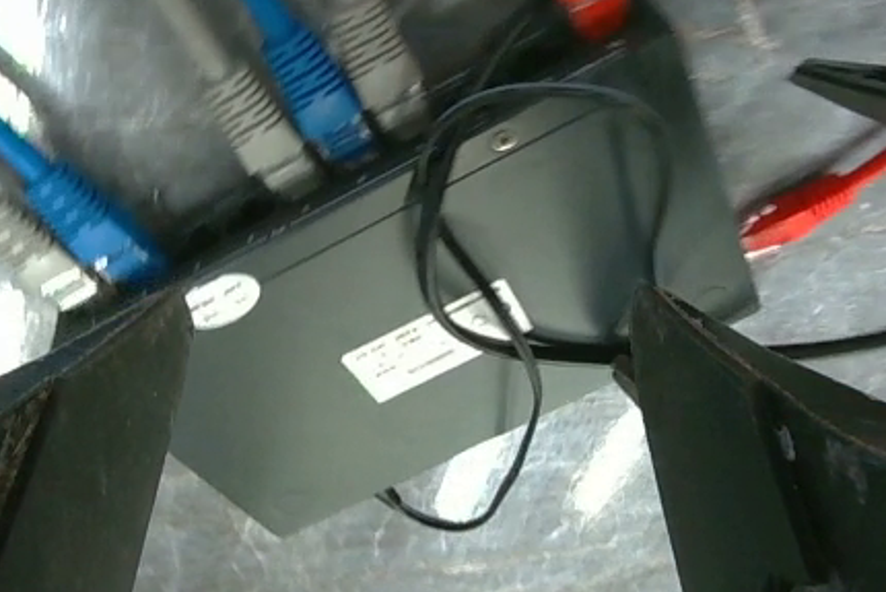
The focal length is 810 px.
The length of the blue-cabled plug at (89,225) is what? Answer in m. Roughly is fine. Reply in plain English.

Measured along its longest side, the blue-cabled plug at (89,225) is about 0.04 m.

